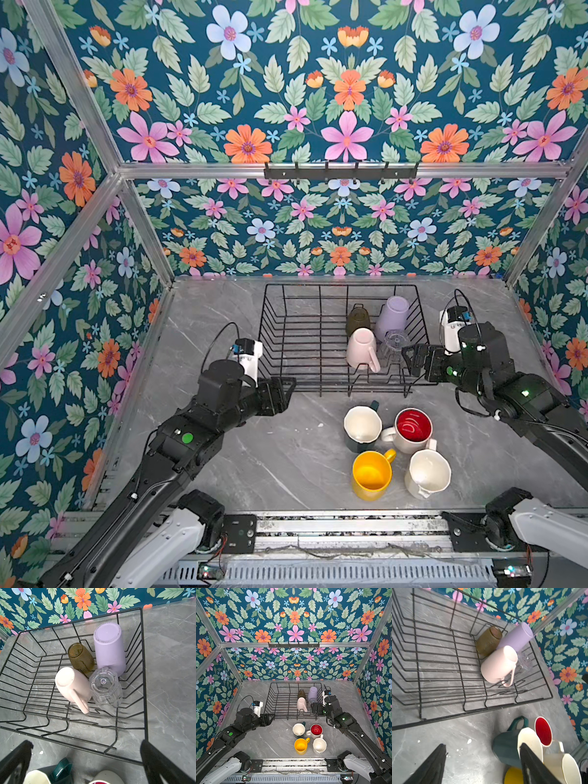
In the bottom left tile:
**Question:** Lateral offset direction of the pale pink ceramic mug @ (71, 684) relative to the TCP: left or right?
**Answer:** left

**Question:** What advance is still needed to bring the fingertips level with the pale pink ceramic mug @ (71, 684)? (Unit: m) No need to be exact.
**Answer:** Around 0.16 meters to go.

